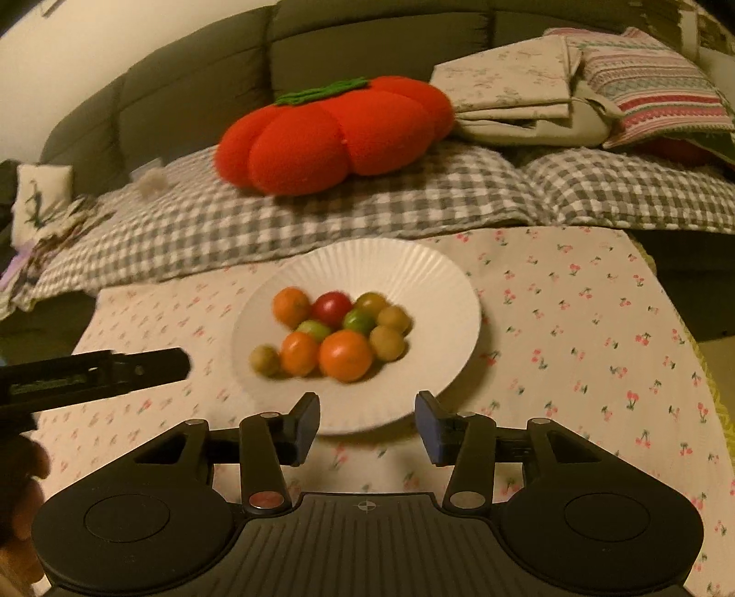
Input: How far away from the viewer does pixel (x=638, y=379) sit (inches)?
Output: 8.6 inches
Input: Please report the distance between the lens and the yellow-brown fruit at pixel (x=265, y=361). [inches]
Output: 10.1 inches
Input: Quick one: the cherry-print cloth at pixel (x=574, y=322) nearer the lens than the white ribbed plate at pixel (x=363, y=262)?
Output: Yes
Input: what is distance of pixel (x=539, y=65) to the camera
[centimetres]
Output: 41.0 centimetres
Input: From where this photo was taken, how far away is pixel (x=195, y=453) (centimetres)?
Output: 6.9 centimetres
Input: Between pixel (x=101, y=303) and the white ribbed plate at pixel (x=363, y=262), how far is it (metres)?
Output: 0.451 metres
